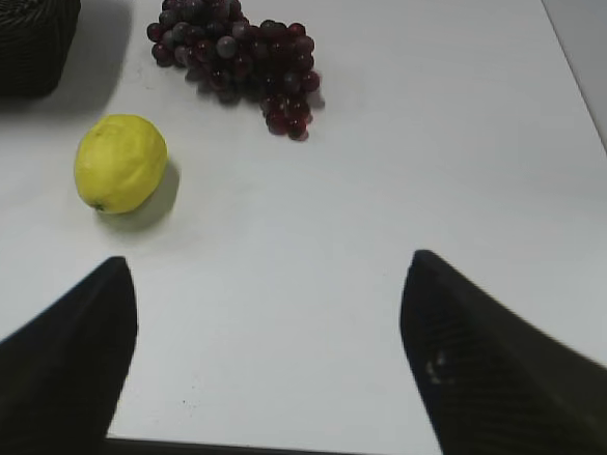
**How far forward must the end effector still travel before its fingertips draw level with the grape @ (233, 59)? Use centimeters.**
37.0 cm

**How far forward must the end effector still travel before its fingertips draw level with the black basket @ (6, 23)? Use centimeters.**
33.1 cm

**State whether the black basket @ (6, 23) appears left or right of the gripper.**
left

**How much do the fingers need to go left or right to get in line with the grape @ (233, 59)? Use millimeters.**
28 mm left

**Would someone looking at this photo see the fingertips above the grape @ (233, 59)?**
no

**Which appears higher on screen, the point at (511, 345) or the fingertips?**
the fingertips

